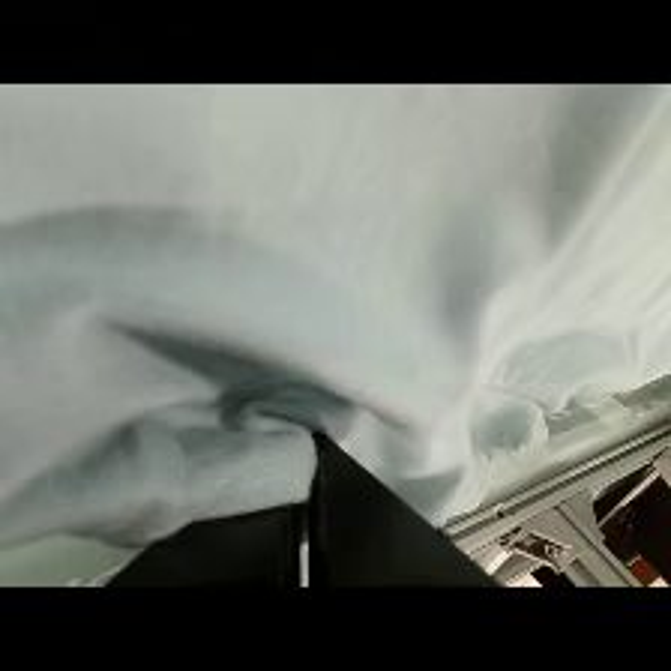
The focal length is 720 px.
In three-dimensional space, how far apart are point (582, 498) and point (573, 492)? Answer: Between point (582, 498) and point (573, 492), the distance is 1.8 cm.
What's the distance from my viewpoint to point (573, 492)? Answer: Point (573, 492) lies at roughly 46.3 cm from the camera.
Depth estimate for point (582, 498), please. Answer: The distance between the lens and point (582, 498) is 47.5 cm.
